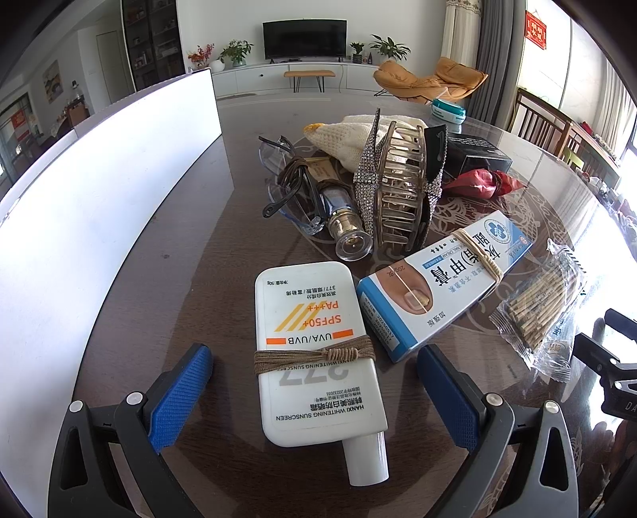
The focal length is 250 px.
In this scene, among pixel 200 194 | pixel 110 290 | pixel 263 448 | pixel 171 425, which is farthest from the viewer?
pixel 200 194

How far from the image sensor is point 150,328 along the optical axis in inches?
4.84

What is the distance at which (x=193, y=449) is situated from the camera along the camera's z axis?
86 millimetres

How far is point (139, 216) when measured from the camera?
0.162 metres

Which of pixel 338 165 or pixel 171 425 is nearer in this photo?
pixel 171 425

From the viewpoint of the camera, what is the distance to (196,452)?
8.5cm

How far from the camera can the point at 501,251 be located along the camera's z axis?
124 millimetres

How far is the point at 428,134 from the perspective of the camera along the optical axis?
0.124 meters

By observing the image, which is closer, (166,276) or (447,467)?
(447,467)

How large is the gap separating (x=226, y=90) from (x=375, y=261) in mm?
3002

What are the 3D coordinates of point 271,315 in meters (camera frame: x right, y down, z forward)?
(-0.018, 0.018, 0.109)

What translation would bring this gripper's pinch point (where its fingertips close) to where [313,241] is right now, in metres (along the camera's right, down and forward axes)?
(0.001, -0.058, 0.030)

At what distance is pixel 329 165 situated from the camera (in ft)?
0.658

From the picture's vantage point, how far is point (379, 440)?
0.080 metres

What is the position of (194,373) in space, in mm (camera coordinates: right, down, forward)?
(-51, 42, 91)

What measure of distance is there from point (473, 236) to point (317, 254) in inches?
4.04

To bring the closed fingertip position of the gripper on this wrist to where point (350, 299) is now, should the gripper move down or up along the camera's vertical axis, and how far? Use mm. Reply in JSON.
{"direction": "up", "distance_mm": 24}

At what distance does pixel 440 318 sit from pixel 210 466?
0.423 ft

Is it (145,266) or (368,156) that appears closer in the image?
(368,156)

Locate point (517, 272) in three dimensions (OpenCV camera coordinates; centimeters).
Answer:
(16.4, -0.3, 14.5)

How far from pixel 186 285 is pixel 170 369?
5.5cm

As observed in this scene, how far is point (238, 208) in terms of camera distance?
0.182 m

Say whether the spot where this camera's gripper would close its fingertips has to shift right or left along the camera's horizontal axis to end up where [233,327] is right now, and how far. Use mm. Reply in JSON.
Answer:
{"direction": "left", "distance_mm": 42}

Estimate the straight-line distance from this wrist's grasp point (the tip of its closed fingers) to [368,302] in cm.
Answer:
4.0

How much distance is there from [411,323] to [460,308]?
0.030 m

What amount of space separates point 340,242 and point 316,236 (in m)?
0.034

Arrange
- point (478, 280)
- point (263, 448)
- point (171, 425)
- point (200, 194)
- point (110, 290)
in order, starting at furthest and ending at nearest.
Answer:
point (200, 194)
point (110, 290)
point (478, 280)
point (263, 448)
point (171, 425)
